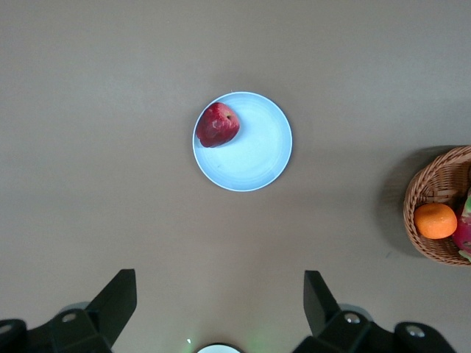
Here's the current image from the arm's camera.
Prompt: You're looking through the wrist camera. How would you move to aim straight at the plate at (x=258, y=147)? Reply in plain English.
Response: Depth aside, aligning with the plate needs a move of 52 millimetres right and 91 millimetres up.

Prompt: what in-plane offset gets the end effector aligned with the apple in the wrist cam view
Reply in plain English.
Response: Aiming the tool tip at the apple without moving forward requires 26 millimetres left and 130 millimetres up.

Prompt: How far is the apple from where the picture was taken? Reply in plain English.
Response: The apple lies at roughly 524 millimetres from the camera.

Prompt: How far does the TCP still need to travel forward to reach the level of the plate? Reply in plain English.
Response: The along-axis distance from the fingertips to the plate works out to 435 millimetres.

